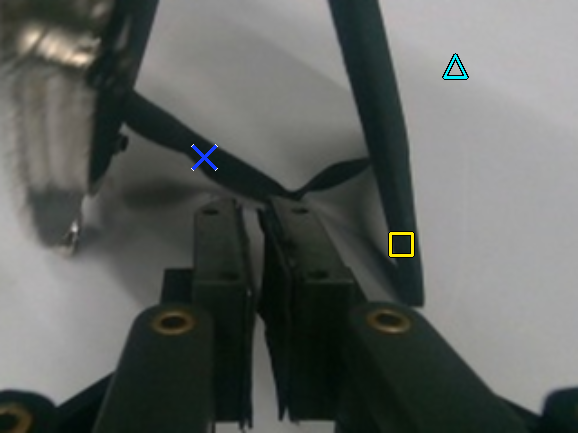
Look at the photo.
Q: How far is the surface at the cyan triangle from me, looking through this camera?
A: 8.0 in
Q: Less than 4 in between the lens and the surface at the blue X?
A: no
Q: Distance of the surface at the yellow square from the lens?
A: 5.4 in
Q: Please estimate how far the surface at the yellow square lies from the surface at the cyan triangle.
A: 3.8 in
